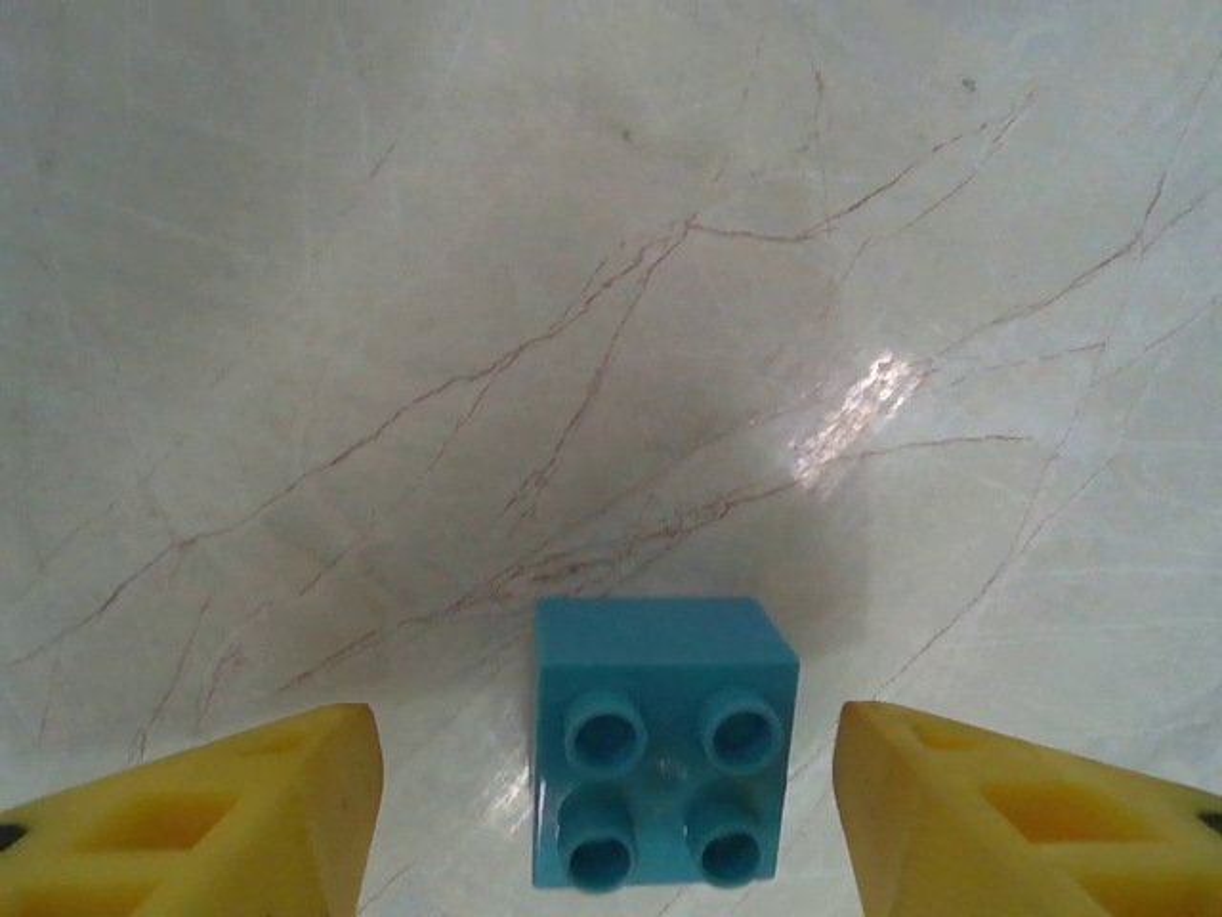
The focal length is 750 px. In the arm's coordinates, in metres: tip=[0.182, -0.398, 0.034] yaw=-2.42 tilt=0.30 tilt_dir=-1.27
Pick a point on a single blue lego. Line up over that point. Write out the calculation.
Single blue lego: pixel (663, 742)
Spot straight below the gripper: (606, 744)
Error right in the image ≈ 0.006 m
Error up in the image ≈ 0.001 m
Image right, in the arm's axes = (cos(yaw), sin(yaw)) = (cos(-2.42), sin(-2.42)) = (-0.751, -0.661)
Image up, in the arm's axes = (-sin(yaw), cos(yaw)) = (0.661, -0.751)
Move = error right × image right + error up × image up = 0.006 × (-0.751, -0.661) + 0.001 × (0.661, -0.751) = (-0.004, -0.005) m
New position = tip + move = (0.182, -0.398) + (-0.004, -0.005) = (0.178, -0.403) m
Length of the move = √((-0.004)² + (-0.005)²) = 0.006 m
Lined up to begin with (within 0.02 m)? 0.006 < 0.02, so yes
